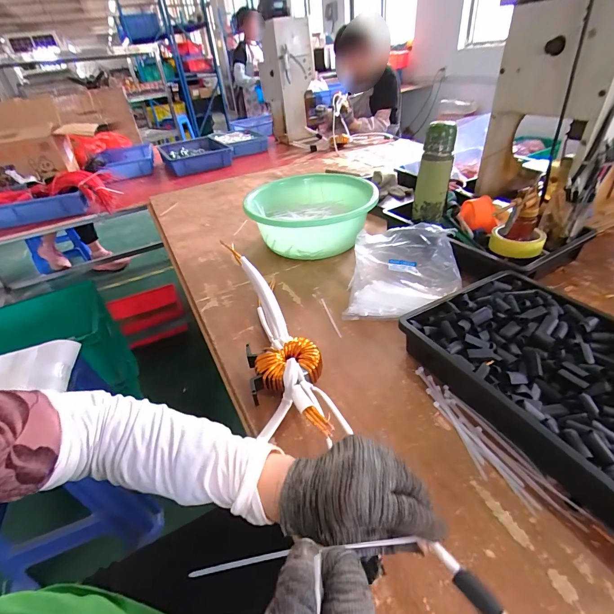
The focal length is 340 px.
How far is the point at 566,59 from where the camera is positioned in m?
0.650

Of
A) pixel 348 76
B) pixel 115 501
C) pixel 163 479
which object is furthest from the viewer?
pixel 348 76

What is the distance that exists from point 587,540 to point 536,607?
0.086 meters

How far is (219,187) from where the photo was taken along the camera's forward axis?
1.288m

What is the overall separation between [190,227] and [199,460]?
831mm

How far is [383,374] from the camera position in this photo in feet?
1.641

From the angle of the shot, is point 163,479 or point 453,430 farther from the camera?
point 453,430

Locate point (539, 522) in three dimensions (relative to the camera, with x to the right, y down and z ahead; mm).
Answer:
(230, 213, 331)

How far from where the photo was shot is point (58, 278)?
7.269 ft

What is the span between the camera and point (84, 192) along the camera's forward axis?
115.8 cm

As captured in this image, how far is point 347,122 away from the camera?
1.750m

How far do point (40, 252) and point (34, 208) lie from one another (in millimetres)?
1255

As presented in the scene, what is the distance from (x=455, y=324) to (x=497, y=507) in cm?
22.4

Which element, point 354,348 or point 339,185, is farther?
point 339,185

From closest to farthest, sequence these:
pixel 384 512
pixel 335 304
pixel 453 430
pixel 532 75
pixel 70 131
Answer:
pixel 384 512 → pixel 453 430 → pixel 335 304 → pixel 532 75 → pixel 70 131

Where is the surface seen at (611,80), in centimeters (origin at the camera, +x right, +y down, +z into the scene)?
(54.9, -40.8, 60.4)

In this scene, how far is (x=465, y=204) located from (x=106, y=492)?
1.154 m

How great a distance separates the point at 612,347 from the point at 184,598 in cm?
64.8

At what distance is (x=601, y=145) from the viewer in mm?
658

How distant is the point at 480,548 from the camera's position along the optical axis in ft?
1.047

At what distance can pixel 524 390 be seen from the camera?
404mm

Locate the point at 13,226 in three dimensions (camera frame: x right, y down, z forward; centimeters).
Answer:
(-95.9, -26.3, 109.4)

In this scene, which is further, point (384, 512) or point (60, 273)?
point (60, 273)
